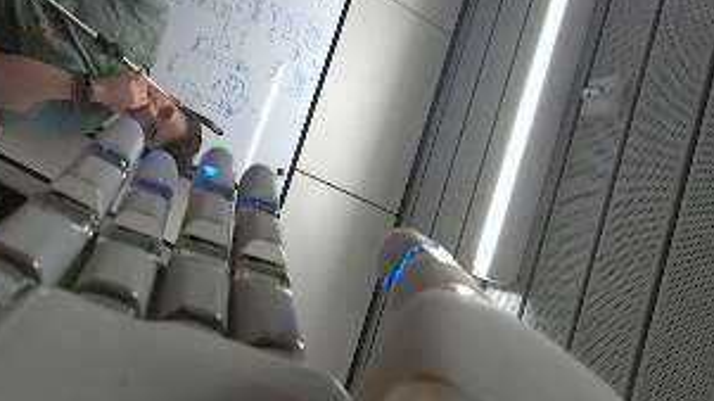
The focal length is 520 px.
<question>how far away is the spot at <10, 174> from the camera in this shot</question>
<answer>Maybe 0.48 m.</answer>
<question>i need the depth for the spot at <506, 69></question>
<answer>That's 2.20 m.</answer>
<question>What's the distance from my viewpoint to the spot at <508, 10>?</question>
<answer>Looks like 2.30 m.</answer>
